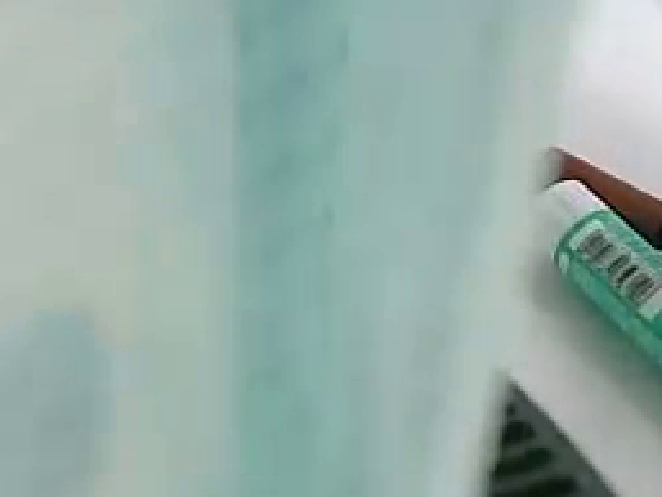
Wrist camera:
1. distance camera the spot at pixel (567, 341)
Approximately 26.7 centimeters
2. At what distance from the camera does the spot at pixel (596, 78) appear?
Approximately 33.0 centimeters
3. Need the camera-distance difference: the spot at pixel (591, 52) minus the spot at pixel (537, 292).
Approximately 6.1 centimeters
4. Work out how far the spot at pixel (611, 315) is from the camera's viewpoint.
Approximately 26.9 centimeters
5. Is the spot at pixel (652, 408) out past 60 centimeters from the camera? Yes or no?
No
